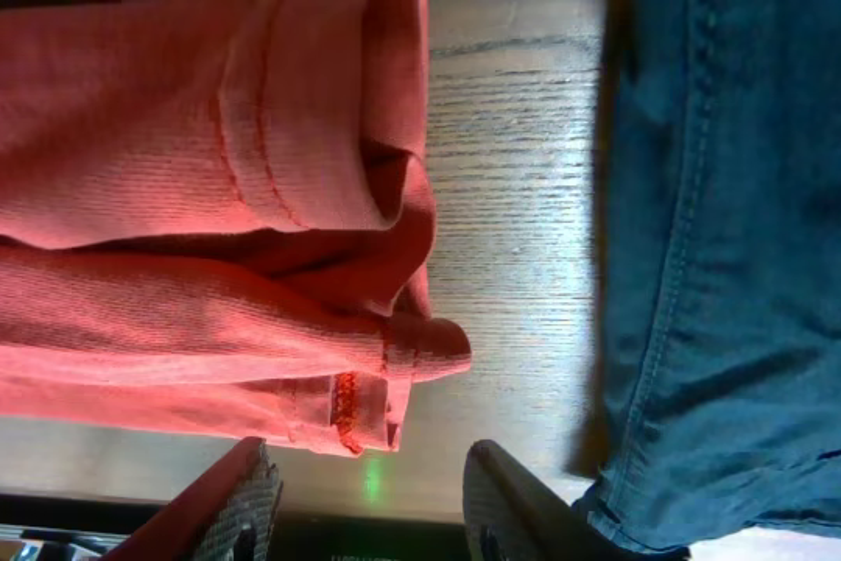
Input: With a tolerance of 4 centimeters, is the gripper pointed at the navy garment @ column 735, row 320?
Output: no
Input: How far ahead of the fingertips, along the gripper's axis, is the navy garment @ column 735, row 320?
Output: 1.1 centimeters
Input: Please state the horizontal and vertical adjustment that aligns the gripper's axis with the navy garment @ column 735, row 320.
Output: 6.9 centimeters to the right, 2.5 centimeters up
